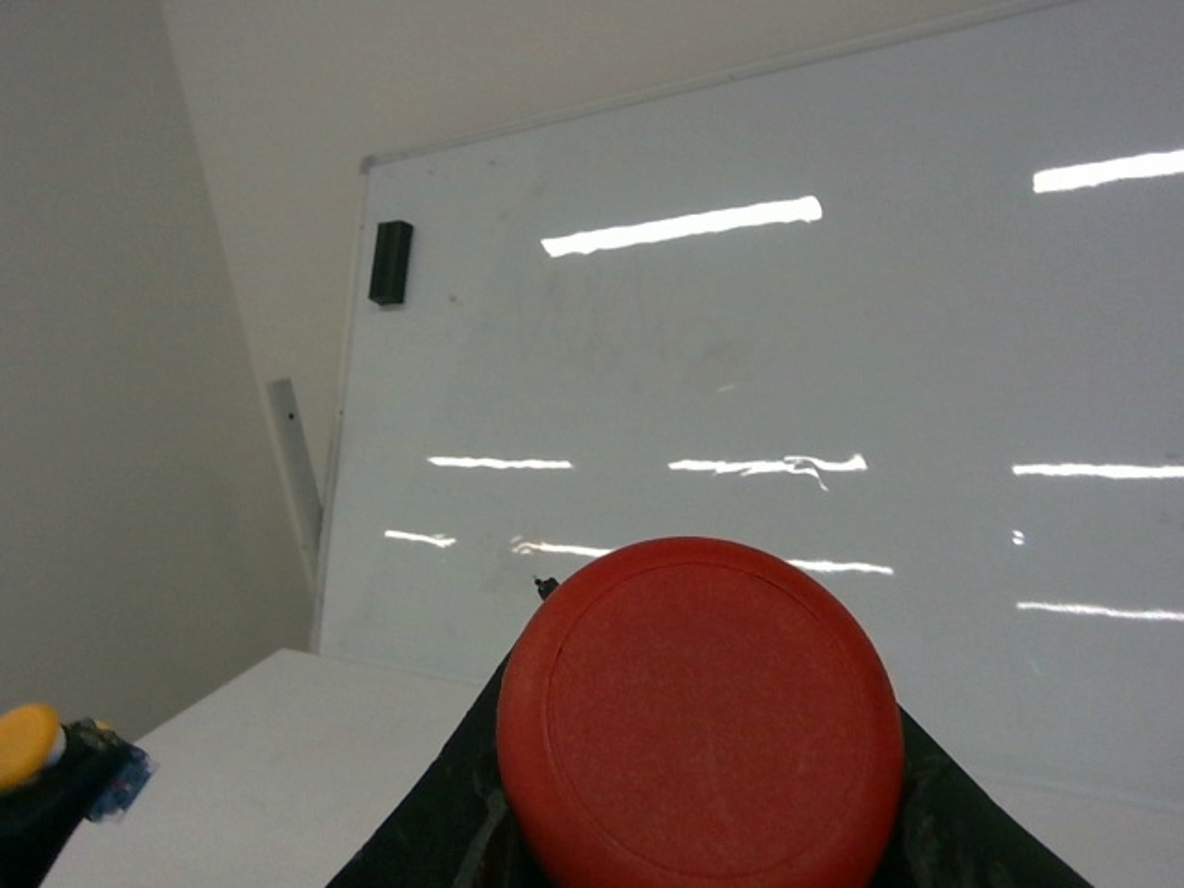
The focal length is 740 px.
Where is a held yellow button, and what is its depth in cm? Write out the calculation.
Position in the image: (23, 740)
Endpoints: (32, 703), (32, 779)
Size in pixels = 779 − 703 = 76 px
Actual size ≈ 3.5 cm
Depth = focal length × actual size / size in pixels = 740 × 3.5 / 76 = 34.1 cm
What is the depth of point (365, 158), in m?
1.176
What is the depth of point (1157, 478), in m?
0.663
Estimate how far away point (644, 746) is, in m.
0.066
